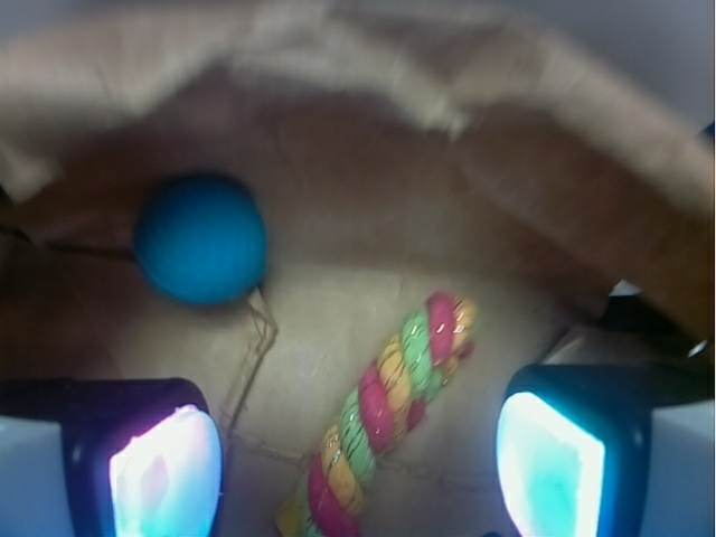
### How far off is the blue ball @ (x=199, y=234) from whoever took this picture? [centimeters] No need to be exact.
Approx. 11 cm.

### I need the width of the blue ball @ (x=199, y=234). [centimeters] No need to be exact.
Approx. 4 cm.

